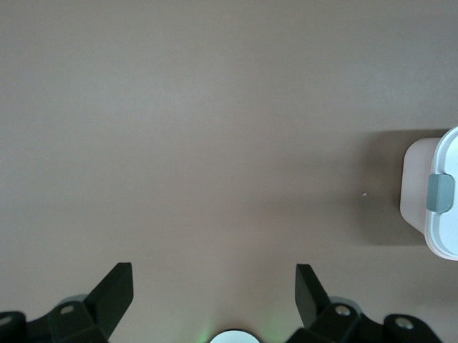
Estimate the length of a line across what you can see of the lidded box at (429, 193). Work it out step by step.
Physical size ≈ 20.3 cm
Edge pixels: (429, 138), (429, 246)
Size in pixels = 246 − 138 = 108 px
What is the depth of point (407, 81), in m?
0.579
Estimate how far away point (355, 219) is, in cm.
63.8
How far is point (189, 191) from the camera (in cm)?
63.7
